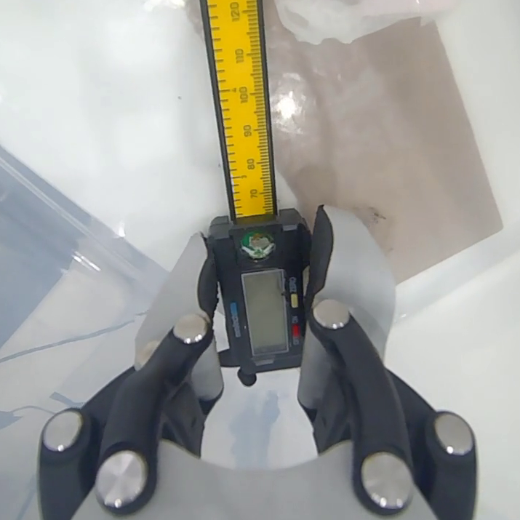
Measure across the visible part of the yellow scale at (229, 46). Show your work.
Physical span ≈ 1.5 cm
Endpoints: (209, 48), (263, 43)
Span in the image = √((263 - 209)² + (48 - 43)²) = 54 px
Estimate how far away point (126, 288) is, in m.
0.140
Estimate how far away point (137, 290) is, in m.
0.142
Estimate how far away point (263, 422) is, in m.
0.192
